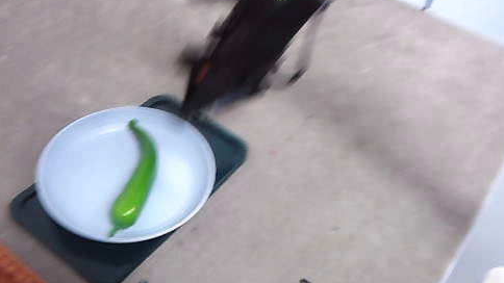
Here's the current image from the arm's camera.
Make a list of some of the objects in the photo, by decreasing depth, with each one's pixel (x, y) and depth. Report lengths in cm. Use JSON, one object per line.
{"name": "light blue plate", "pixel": [82, 170], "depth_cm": 57.6}
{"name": "green chili pepper", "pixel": [128, 206], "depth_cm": 52.3}

